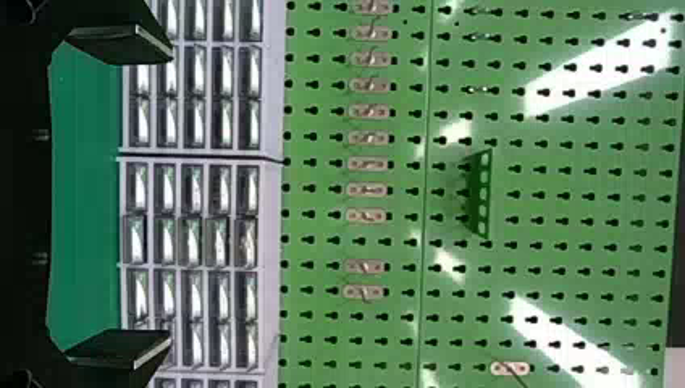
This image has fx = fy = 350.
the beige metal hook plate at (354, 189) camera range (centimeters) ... 67.3
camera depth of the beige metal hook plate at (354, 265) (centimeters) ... 67.9
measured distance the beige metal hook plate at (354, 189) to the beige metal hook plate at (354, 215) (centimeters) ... 5.0
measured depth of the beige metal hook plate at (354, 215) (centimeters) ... 67.6
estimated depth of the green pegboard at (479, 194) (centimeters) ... 64.6
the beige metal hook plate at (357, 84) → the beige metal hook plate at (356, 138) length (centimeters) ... 10.2
